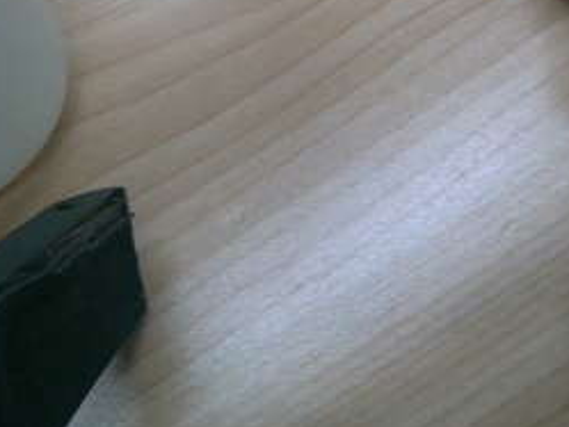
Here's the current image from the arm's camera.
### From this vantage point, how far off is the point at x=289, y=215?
4.2 inches

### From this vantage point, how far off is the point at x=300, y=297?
3.9 inches

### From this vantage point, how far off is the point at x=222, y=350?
3.9 inches

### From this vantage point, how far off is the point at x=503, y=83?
4.5 inches

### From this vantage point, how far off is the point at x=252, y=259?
4.1 inches

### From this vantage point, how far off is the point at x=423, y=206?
4.1 inches

